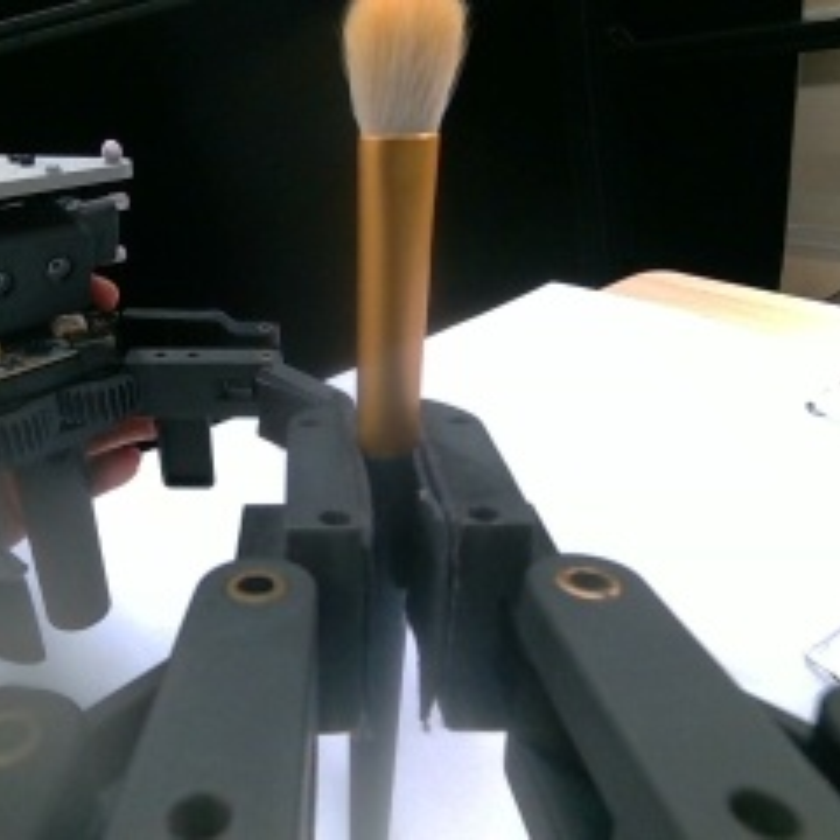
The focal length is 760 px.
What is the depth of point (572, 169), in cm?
147.7
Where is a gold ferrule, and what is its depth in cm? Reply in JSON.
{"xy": [393, 159], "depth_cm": 8.0}
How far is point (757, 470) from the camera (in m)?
0.352
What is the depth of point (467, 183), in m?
1.400
